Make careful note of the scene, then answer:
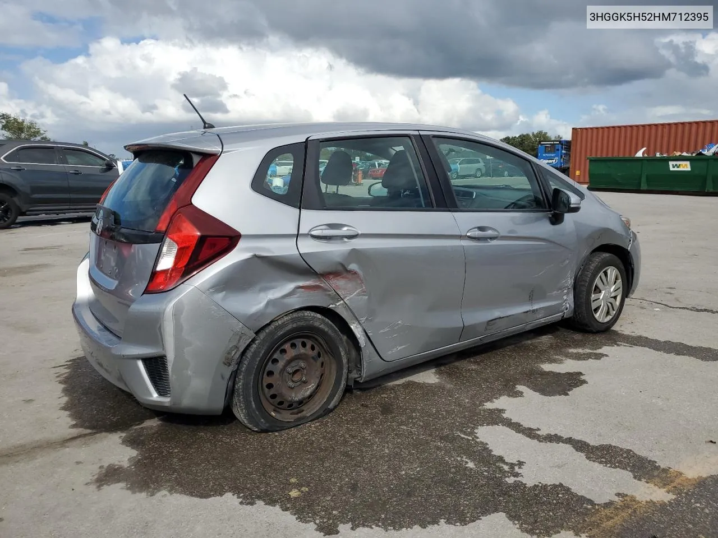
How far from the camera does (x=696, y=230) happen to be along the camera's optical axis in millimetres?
11539

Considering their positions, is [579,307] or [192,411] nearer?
[192,411]

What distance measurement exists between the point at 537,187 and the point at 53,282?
223 inches

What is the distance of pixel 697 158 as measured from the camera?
21594mm

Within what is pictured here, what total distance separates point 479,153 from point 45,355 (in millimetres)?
3478

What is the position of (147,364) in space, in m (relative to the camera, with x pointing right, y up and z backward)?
(-1.00, -0.45, -2.91)

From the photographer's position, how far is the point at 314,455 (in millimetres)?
3008

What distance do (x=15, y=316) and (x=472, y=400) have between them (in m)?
4.33

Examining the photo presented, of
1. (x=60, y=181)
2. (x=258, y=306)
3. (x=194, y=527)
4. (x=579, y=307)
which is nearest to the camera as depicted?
(x=194, y=527)

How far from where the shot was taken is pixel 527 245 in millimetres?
4105

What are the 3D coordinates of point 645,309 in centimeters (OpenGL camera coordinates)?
(266, -38, -568)

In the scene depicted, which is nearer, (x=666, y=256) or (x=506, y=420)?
(x=506, y=420)

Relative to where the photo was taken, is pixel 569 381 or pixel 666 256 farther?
pixel 666 256

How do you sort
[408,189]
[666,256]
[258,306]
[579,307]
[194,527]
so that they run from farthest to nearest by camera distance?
1. [666,256]
2. [579,307]
3. [408,189]
4. [258,306]
5. [194,527]

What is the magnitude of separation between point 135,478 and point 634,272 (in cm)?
410

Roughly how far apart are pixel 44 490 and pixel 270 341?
119 centimetres

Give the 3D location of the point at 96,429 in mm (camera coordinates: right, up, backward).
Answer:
(-1424, -871, -3318)

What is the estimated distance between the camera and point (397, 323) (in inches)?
138

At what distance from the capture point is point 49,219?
14852 mm

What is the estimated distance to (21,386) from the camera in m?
3.95

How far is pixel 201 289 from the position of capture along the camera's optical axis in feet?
9.22

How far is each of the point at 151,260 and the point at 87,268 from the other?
948 millimetres

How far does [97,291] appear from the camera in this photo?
3336 mm
